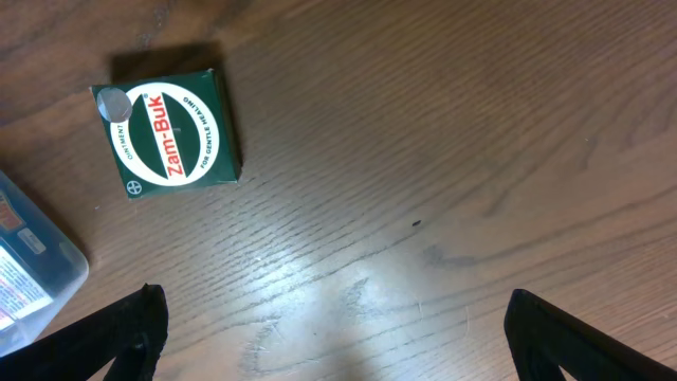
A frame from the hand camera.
Query: Estimate the sideways and vertical offset of the small box located at <172, 141> from the gripper's line of sight. Measure in inches. Roughly is fine. Count right and up as positive.
Result: [-3, 1]
Query: Advance the TCP 8.2 inches along its approach direction: would it remain short of the container located at <43, 262>? Reply YES or NO.
Result: NO
Query: Please say whether the container located at <43, 262> lies to the right of the robot's hand. Reply YES or NO.
Result: NO
Query: Report the distance the small box located at <172, 141> lies ahead of the fingertips along the gripper's heading. Measure in inches. Roughly is fine.
Result: 4
